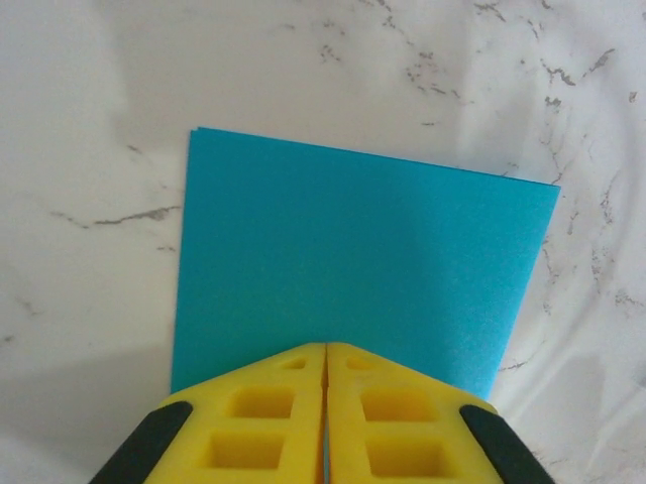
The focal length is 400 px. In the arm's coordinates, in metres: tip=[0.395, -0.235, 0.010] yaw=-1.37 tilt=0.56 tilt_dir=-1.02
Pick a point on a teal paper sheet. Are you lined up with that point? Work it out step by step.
Teal paper sheet: pixel (400, 259)
Going straight down, the gripper lands at: (325, 363)
Gap right in the picture ≈ 0.017 m
Gap up in the picture ≈ 0.025 m
Picture right, in the arm's axes = (cos(yaw), sin(yaw)) = (cos(-1.37), sin(-1.37)) = (0.199, -0.980)
Picture up, in the arm's axes = (-sin(yaw), cos(yaw)) = (0.980, 0.199)
Move = gap right × picture right + gap up × picture up = 0.017 × (0.199, -0.980) + 0.025 × (0.980, 0.199) = (0.028, -0.012) m
Target = tip + move = (0.395, -0.235) + (0.028, -0.012) = (0.423, -0.247) m
Distance to move = √(0.028² + (-0.012)²) = 0.030 m
Lined up (within 0.02 m)? 0.030 ≥ 0.02, so no
